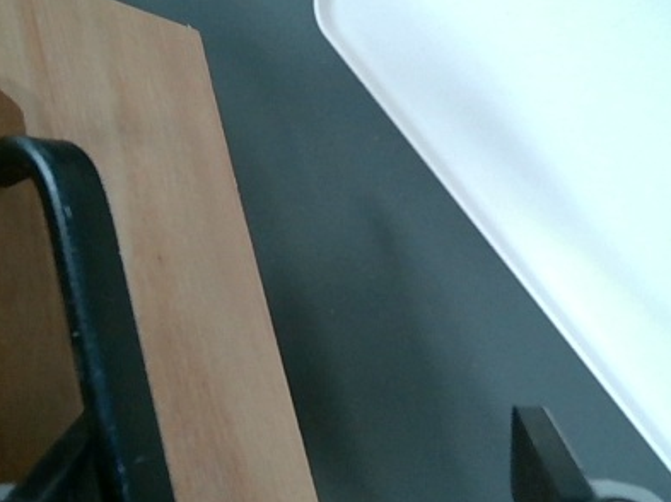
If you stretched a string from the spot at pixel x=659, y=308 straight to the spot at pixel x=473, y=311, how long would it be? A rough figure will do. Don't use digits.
ten centimetres
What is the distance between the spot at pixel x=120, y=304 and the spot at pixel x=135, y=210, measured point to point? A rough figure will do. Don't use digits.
eight centimetres
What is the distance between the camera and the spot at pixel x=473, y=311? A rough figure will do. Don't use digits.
thirty-eight centimetres
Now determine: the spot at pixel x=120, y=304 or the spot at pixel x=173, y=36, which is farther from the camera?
the spot at pixel x=173, y=36
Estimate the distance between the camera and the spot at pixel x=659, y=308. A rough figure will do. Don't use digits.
thirty-three centimetres
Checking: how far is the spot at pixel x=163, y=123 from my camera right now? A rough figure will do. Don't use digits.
twenty-three centimetres
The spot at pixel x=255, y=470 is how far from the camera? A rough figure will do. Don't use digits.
twenty-two centimetres
